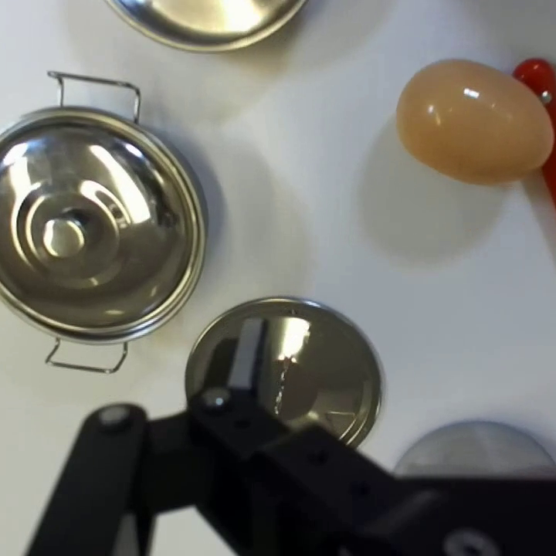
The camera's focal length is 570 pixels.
If the robot visits the egg at <474, 124> first and then the lid at <86, 218>, which way does it travel between them, left or right?
left
Starting from the centre of the picture, which direction leads toward the lid at <86, 218>, right or left?
left
Suppose the wrist-camera picture is spun 180 degrees. Of the egg at <474, 124> or the lid at <86, 218>, which ends up closer to the image's top?
the lid
If you faced the camera, which of your ears, left or right, would be farther from the egg at <474, 124>?
right
